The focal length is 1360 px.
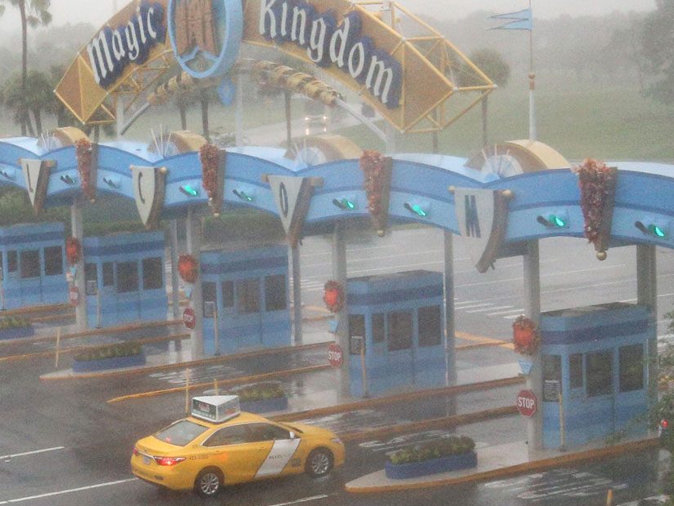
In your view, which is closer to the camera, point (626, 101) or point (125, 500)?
point (125, 500)

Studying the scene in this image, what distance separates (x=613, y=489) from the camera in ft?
79.1

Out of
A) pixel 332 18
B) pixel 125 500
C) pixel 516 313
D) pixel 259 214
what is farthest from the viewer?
pixel 259 214

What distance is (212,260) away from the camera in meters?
36.8

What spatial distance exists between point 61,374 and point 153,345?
16.4ft

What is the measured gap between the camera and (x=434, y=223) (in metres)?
27.5

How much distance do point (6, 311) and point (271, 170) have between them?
733 inches

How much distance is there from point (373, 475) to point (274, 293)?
13735 mm

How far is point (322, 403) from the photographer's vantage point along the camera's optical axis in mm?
31141

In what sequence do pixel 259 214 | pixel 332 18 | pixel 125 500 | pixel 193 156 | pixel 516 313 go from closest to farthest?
pixel 125 500 < pixel 332 18 < pixel 193 156 < pixel 516 313 < pixel 259 214

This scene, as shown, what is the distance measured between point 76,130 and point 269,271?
6.80m

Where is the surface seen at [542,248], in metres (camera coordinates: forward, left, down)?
(64.78, -9.58, -0.22)

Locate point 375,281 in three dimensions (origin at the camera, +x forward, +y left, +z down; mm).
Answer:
(31530, -869, 655)

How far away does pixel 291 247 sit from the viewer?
33455mm

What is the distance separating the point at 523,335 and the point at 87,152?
15.9 meters

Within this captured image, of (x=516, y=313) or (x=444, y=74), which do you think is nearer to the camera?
(x=444, y=74)

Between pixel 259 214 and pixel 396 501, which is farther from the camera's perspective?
pixel 259 214

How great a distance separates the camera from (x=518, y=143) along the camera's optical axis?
84.2 ft

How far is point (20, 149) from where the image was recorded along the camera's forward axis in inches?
1608

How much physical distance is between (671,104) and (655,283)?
1813cm

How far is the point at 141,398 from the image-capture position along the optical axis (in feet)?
105

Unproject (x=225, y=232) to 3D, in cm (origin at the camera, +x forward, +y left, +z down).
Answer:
(6778, 560, -103)

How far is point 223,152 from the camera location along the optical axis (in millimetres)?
32012
